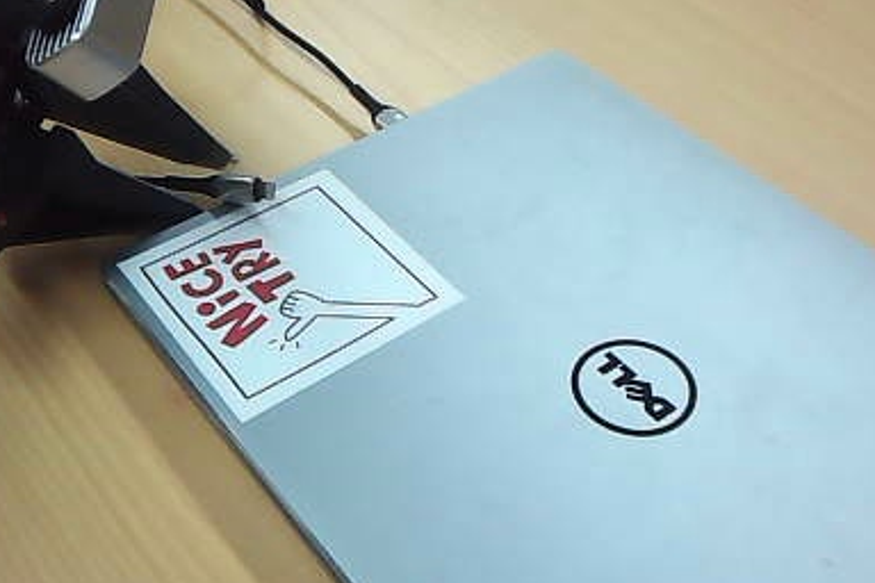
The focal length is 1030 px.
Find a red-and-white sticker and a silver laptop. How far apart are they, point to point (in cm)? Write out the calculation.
Red-and-white sticker: at (288, 288), depth ≈ 36.5 cm
Silver laptop: at (723, 522), depth ≈ 30.1 cm
Difference in the image plane ≈ 15.2 cm
Depth difference = 36.5 − 30.1 = 6.4 cm
Total distance = √(difference in the image plane² + depth difference²) = √(15.2² + 6.4²) = 16.5 cm
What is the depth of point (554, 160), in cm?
41.2
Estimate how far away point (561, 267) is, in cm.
37.1
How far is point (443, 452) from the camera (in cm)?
31.8
